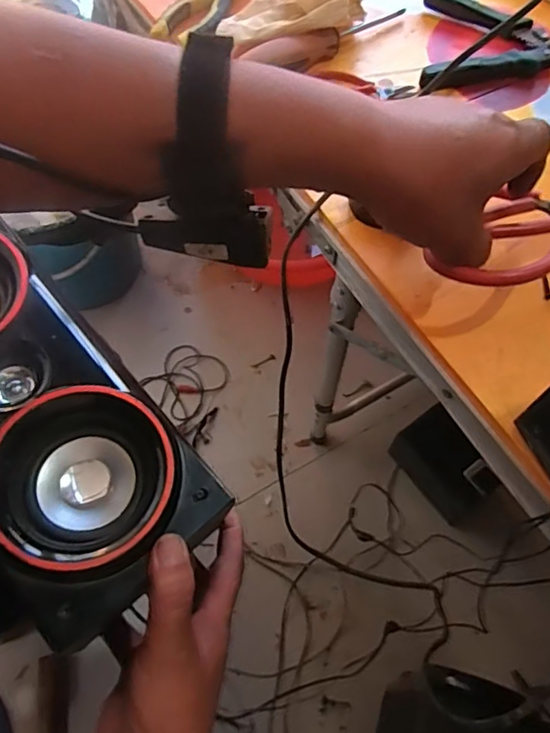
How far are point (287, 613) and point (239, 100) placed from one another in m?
0.699

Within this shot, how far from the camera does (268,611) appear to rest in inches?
30.11

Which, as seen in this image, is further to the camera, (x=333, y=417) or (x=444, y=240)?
(x=333, y=417)

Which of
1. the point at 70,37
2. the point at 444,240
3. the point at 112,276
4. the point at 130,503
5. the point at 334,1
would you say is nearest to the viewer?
the point at 70,37

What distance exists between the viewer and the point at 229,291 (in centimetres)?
102.4

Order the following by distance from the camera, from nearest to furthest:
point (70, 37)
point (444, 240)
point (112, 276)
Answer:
point (70, 37) < point (444, 240) < point (112, 276)

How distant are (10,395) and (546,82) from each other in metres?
0.497

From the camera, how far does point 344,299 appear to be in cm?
49.6

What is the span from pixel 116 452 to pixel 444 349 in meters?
0.215

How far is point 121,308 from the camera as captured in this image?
1.006 m

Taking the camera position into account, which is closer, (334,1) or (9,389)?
(9,389)

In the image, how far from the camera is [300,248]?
107.0cm

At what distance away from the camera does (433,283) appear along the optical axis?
0.364 metres

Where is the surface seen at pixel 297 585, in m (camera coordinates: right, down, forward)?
(0.032, 0.305, 0.778)

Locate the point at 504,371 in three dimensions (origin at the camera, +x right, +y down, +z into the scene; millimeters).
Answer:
(143, 3, 334)

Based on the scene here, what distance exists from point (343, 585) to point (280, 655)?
124 millimetres

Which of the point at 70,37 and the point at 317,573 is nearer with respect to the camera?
the point at 70,37

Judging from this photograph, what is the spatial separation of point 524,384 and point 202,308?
2.470 ft

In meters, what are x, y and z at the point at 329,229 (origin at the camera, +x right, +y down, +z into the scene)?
(0.041, -0.103, 0.394)

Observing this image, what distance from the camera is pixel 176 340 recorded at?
0.977 m

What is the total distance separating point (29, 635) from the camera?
2.533 feet

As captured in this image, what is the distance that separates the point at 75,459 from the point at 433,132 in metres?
0.271

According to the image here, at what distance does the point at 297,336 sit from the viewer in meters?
0.968
